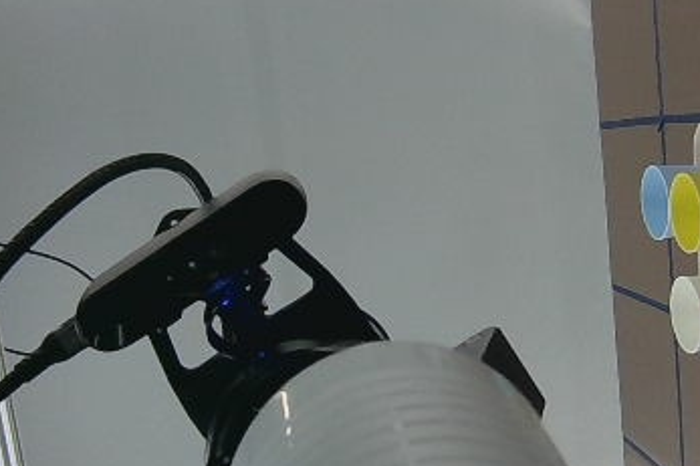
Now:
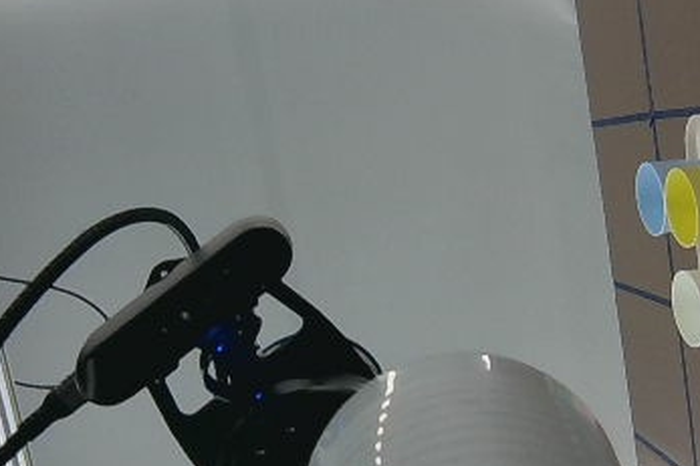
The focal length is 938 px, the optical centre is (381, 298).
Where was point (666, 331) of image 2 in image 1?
[663, 336]
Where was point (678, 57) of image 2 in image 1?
[692, 61]
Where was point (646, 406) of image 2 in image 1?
[637, 410]
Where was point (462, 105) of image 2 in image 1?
[470, 99]
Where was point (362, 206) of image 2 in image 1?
[363, 195]
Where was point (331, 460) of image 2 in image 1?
moved
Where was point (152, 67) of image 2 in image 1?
[161, 42]
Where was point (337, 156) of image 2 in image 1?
[342, 142]
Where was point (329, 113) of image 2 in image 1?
[336, 99]
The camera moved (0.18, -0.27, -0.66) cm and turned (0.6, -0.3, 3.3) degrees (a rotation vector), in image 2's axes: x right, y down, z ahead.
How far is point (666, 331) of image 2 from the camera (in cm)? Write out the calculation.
In image 1: (663, 336)
Lens distortion: small
Corrected for the turn = (663, 336) rotated by (-0.6, 0.3, -3.3) degrees = (670, 329)
Shift in x = 670 − 666 = 4 px, too small to triangulate
Estimated depth ≈ 122.9 cm
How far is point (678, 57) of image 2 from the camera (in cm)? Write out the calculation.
In image 1: (692, 61)
Lens distortion: small
Corrected for the turn = (692, 61) rotated by (-0.6, 0.3, -3.3) degrees = (683, 53)
Shift in x = 683 − 678 = 5 px, too small to triangulate
Estimated depth ≈ 103.8 cm
